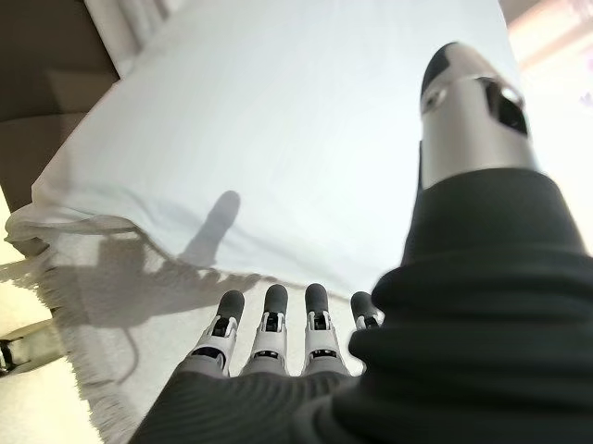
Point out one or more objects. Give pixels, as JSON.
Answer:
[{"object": "duvet", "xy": [306, 120]}]

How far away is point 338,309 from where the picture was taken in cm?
25.9

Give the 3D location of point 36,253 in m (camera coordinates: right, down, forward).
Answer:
(-0.273, 0.030, 0.300)

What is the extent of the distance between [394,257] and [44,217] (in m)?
0.303

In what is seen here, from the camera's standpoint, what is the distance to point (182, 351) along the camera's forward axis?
0.272 metres

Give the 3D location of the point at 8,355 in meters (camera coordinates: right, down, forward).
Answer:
(-0.419, 0.191, 0.411)

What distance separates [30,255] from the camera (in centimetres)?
30.2

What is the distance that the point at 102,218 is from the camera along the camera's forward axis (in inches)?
8.95

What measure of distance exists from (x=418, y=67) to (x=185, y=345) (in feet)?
1.494

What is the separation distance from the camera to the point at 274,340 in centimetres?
11.2

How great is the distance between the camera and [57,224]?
0.237m

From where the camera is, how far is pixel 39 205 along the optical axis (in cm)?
23.7

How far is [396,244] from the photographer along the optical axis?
0.268 meters
